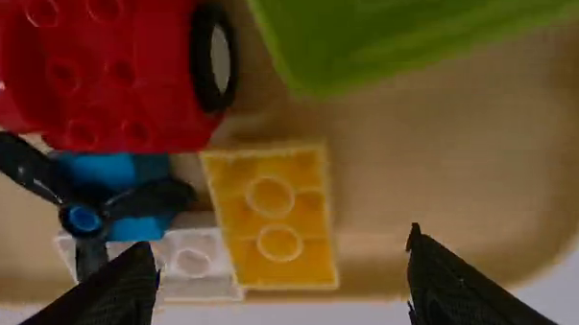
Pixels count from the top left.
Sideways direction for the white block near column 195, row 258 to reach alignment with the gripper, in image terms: right.
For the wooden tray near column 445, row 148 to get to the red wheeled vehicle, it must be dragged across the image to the left.
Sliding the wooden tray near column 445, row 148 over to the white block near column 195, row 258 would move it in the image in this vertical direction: down.
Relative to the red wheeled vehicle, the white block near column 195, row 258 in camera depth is farther.
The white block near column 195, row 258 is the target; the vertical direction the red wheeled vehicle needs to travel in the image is down.
